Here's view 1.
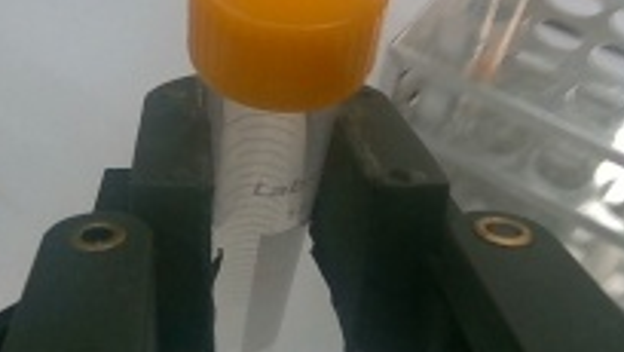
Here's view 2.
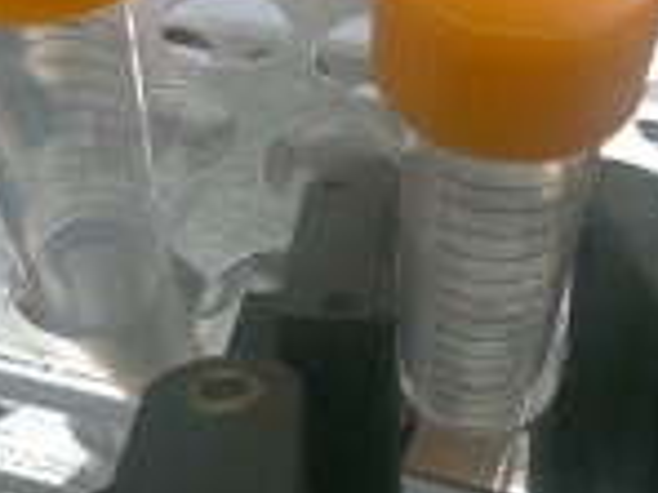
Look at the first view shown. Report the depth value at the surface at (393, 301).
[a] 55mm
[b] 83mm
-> [b]
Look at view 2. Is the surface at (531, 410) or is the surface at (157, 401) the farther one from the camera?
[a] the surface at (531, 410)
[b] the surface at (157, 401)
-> [a]
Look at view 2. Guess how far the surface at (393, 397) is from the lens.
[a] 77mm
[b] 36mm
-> [a]
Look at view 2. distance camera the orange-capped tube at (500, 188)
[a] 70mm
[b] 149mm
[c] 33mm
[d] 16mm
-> [a]
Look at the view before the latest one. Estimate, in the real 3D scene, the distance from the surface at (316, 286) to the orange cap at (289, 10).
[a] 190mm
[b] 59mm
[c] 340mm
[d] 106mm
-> [a]
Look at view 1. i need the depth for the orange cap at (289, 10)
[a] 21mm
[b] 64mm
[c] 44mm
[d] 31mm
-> [b]
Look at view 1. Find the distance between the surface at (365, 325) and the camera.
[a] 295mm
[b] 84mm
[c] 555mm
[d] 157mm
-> [b]
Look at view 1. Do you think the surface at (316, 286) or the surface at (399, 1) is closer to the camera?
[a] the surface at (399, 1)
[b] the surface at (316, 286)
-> [b]
